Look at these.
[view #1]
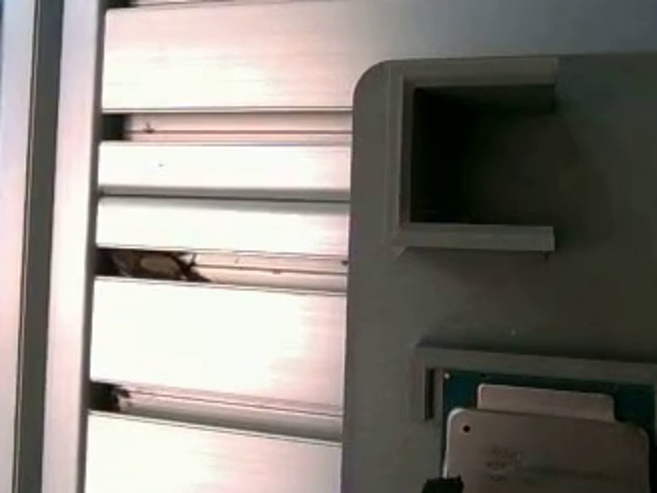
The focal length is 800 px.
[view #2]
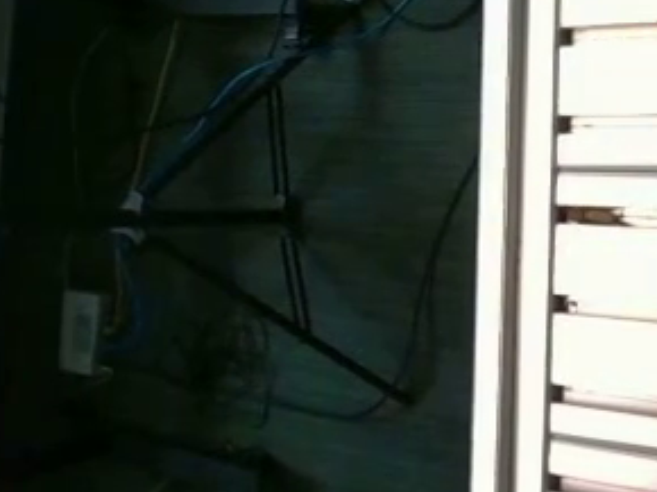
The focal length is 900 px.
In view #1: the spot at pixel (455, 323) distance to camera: 8.4 inches
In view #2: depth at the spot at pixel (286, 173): 51.5 inches
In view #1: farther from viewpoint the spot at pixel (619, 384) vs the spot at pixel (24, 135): The spot at pixel (24, 135)
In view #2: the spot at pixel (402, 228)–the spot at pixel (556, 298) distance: 34.6 inches
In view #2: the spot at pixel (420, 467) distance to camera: 49.7 inches
